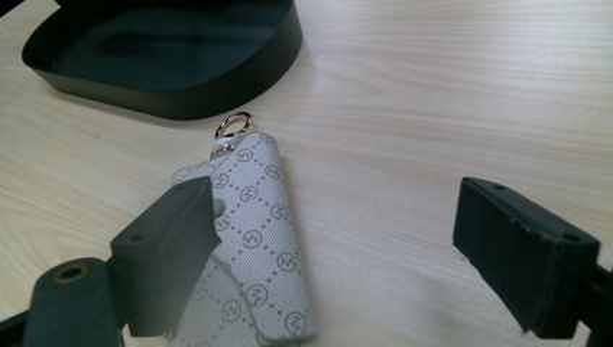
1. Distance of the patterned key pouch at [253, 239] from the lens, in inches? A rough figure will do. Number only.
5
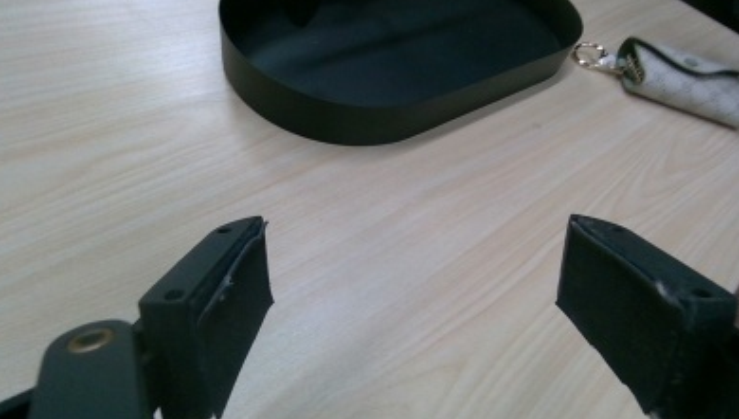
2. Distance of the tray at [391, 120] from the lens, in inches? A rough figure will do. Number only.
9
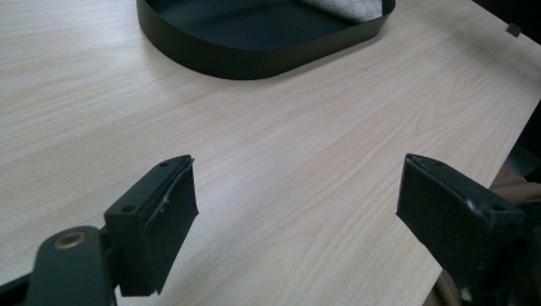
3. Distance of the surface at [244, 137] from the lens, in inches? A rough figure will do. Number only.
7
